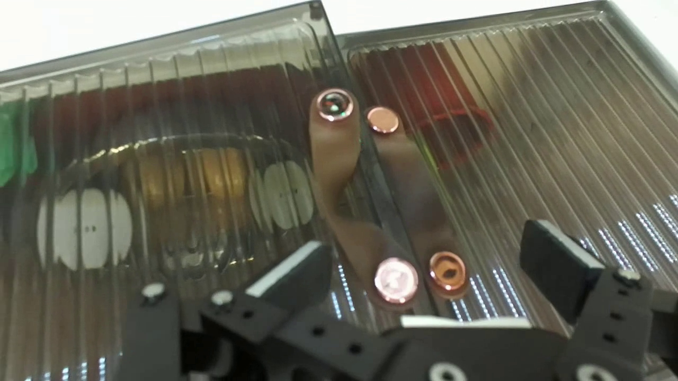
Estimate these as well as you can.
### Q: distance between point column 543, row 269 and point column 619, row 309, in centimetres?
5.0 centimetres

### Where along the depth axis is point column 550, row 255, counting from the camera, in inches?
5.5 inches

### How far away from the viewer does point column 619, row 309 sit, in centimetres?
9.5 centimetres

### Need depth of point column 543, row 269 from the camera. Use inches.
5.7 inches

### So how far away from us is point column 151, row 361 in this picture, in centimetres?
8.1 centimetres

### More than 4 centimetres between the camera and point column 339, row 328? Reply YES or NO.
YES

